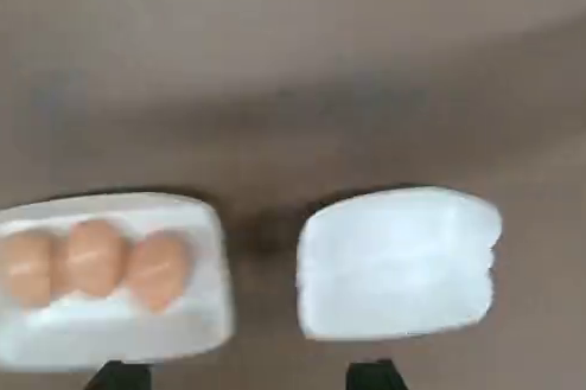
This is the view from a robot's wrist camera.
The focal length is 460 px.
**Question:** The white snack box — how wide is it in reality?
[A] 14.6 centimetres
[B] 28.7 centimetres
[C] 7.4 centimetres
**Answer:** [A] 14.6 centimetres

